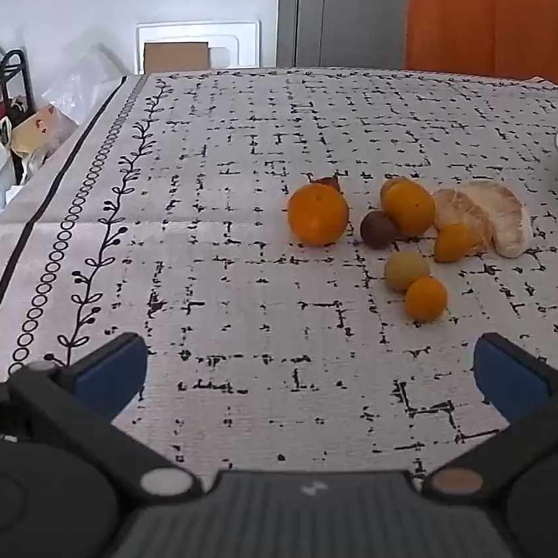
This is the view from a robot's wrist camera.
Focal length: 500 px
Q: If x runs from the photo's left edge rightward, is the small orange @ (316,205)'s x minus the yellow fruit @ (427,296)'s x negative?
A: yes
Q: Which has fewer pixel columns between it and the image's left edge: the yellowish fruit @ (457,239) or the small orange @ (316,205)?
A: the small orange
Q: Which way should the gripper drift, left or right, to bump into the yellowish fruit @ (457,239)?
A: right
